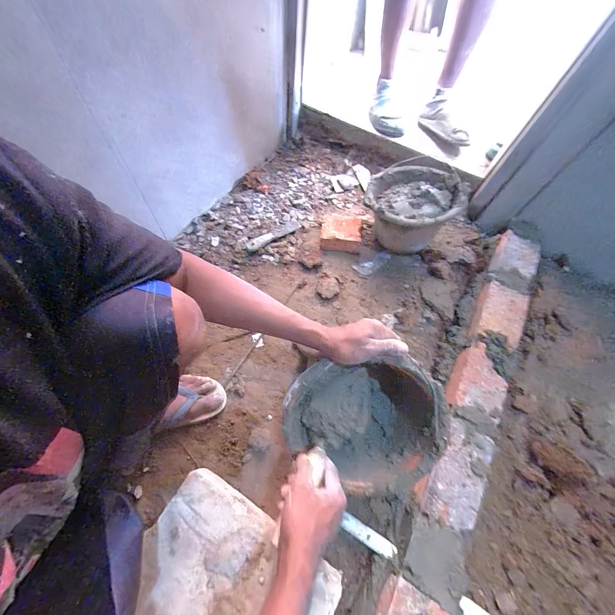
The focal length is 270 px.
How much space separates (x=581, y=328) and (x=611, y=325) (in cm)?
10.4

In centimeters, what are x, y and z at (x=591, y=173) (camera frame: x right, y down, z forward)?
(74.5, -35.1, 70.8)

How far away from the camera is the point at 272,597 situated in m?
0.27

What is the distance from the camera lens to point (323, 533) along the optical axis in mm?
309

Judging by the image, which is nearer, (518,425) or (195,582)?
(195,582)

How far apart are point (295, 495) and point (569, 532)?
0.58m

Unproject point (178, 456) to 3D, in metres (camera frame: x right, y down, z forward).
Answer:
(-0.264, 0.305, 0.553)

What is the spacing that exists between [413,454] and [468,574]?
0.941 feet

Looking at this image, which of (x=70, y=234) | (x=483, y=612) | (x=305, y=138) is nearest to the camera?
(x=70, y=234)

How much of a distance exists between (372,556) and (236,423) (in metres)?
0.35

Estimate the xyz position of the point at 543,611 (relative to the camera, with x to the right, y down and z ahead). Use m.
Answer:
(0.405, 0.521, 0.463)

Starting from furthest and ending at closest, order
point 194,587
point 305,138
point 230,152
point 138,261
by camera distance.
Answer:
point 305,138, point 230,152, point 194,587, point 138,261

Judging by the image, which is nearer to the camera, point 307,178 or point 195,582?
point 195,582

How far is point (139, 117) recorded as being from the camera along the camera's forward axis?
1.917ft

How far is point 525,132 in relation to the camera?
28.82 inches

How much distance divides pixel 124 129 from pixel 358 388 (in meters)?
0.70

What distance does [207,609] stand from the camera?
0.39m

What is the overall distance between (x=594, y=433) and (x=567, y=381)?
0.12m

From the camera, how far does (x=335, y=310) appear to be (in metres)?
0.71

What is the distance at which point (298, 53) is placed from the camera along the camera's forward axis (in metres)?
0.74

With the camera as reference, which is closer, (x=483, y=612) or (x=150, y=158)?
(x=483, y=612)

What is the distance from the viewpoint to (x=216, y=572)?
1.349 feet

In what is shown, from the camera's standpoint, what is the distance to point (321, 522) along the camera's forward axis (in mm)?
314
